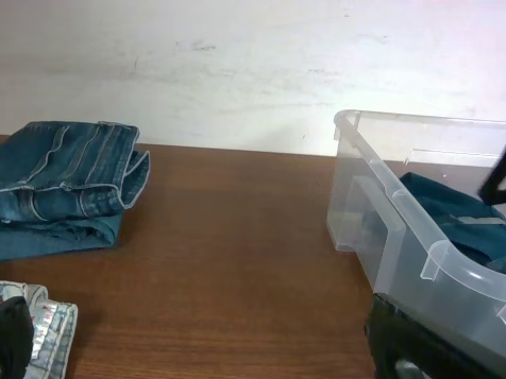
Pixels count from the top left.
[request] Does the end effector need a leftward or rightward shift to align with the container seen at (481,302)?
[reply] Right
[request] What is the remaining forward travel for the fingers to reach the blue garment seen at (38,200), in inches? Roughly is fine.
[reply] 9 inches
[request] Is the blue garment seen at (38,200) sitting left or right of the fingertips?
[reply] Left
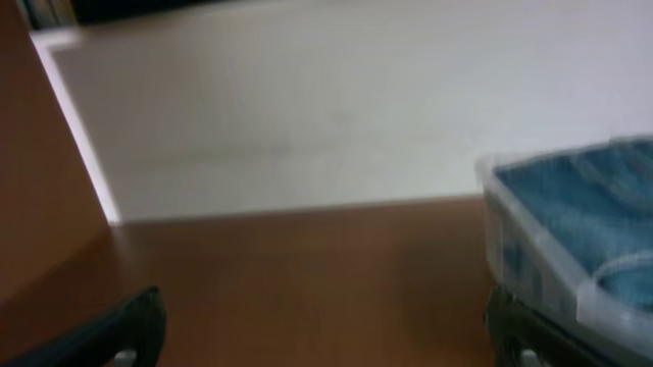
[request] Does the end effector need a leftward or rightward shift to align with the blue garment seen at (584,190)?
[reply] Right
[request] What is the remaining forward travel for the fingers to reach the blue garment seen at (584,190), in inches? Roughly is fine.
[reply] 8 inches
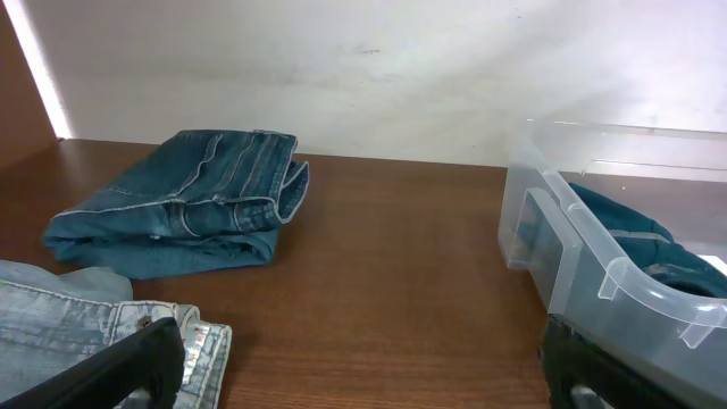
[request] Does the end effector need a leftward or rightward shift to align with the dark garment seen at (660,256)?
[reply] Right
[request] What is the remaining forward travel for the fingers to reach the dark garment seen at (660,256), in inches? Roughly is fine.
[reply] 8 inches
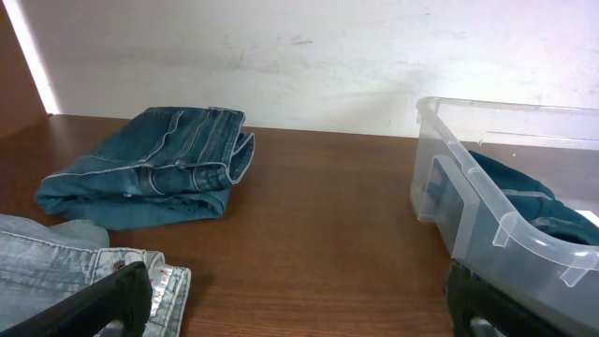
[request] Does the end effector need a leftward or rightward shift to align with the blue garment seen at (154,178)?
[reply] Left
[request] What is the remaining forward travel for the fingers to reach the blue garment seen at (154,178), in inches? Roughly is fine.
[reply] 9 inches
